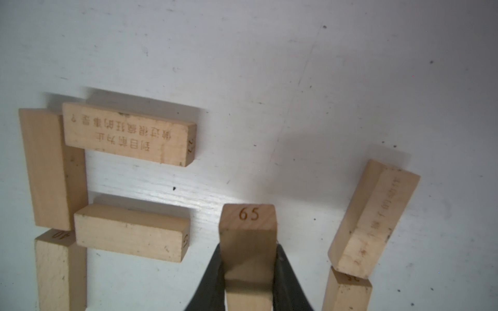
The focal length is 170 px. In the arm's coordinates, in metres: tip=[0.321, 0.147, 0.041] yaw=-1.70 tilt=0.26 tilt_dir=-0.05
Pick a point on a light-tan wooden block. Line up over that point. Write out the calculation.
Light-tan wooden block: at (247, 223)
Going straight down, the gripper lands at: (249, 254)
Offset right in the image ~ 0.000 m
Offset up in the image ~ 0.027 m
Image right, in the arm's axes = (cos(yaw), sin(yaw)) = (cos(-1.70), sin(-1.70)) = (-0.129, -0.992)
Image up, in the arm's axes = (-sin(yaw), cos(yaw)) = (0.992, -0.129)
Move = offset right * image right + offset up * image up = 0.000 * (-0.129, -0.992) + 0.027 * (0.992, -0.129) = (0.027, -0.003) m
Target = tip + move = (0.321, 0.147) + (0.027, -0.003) = (0.348, 0.144) m
Length of the move = sqrt(0.027**2 + (-0.003)**2) = 0.027 m
Already lined up (within 0.02 m)? 0.027 >= 0.02, so no
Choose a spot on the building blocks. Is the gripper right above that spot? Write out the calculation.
Building blocks: at (129, 134)
Going straight down, the gripper lands at: (249, 254)
Offset right in the image ~ -0.069 m
Offset up in the image ~ 0.059 m
Image right, in the arm's axes = (cos(yaw), sin(yaw)) = (cos(-1.70), sin(-1.70)) = (-0.129, -0.992)
Image up, in the arm's axes = (-sin(yaw), cos(yaw)) = (0.992, -0.129)
Move = offset right * image right + offset up * image up = -0.069 * (-0.129, -0.992) + 0.059 * (0.992, -0.129) = (0.067, 0.061) m
Target = tip + move = (0.321, 0.147) + (0.067, 0.061) = (0.388, 0.208) m
Length of the move = sqrt(0.067**2 + 0.061**2) = 0.091 m
Lined up (within 0.02 m)? 0.091 >= 0.02, so no
